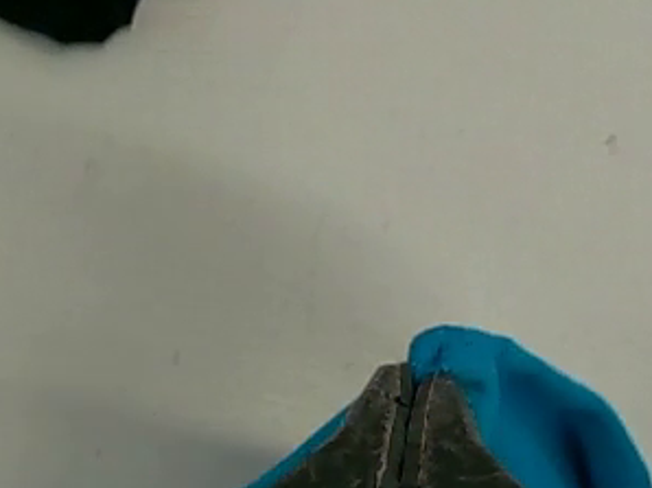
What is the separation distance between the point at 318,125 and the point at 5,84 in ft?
0.474

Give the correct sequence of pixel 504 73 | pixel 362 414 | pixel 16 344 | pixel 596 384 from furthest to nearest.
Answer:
pixel 504 73, pixel 596 384, pixel 16 344, pixel 362 414

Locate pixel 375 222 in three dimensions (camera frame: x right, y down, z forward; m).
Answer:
(0.026, -0.011, 0.434)

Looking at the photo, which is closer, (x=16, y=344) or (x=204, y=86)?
(x=16, y=344)

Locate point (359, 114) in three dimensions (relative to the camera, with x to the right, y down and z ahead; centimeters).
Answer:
(1.9, -6.6, 44.7)

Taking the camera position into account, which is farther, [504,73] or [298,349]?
[504,73]

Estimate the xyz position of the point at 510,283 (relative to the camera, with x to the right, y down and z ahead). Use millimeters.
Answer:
(96, 20, 437)

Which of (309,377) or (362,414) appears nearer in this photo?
(362,414)

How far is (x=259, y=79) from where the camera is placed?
44.3 cm

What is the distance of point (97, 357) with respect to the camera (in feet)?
1.310

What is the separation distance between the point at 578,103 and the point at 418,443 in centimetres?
39.9

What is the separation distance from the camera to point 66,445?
38.8cm

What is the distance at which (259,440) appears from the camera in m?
0.400

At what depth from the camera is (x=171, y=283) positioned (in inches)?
16.22

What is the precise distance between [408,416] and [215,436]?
0.293 metres

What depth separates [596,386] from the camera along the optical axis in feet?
1.410

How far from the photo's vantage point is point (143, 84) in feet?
1.421

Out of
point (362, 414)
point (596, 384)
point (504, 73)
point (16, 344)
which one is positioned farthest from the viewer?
point (504, 73)

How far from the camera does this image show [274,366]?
0.409m

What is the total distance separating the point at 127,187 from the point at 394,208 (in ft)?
0.419

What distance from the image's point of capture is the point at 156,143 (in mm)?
427

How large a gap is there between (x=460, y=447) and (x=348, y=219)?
0.331m
